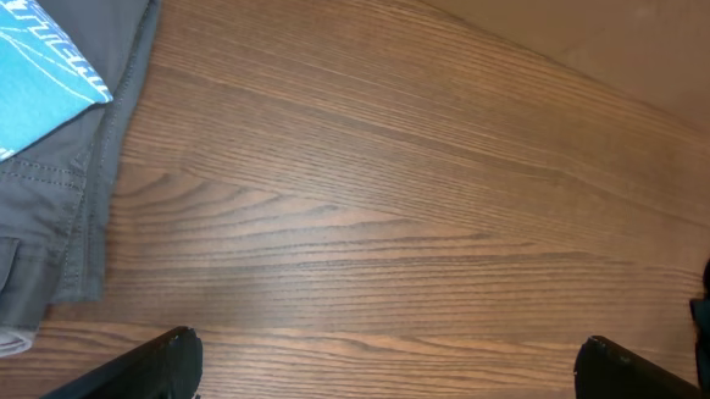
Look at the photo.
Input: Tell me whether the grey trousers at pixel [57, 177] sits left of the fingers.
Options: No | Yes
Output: Yes
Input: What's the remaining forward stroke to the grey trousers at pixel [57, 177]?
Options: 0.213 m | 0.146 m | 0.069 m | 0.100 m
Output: 0.146 m
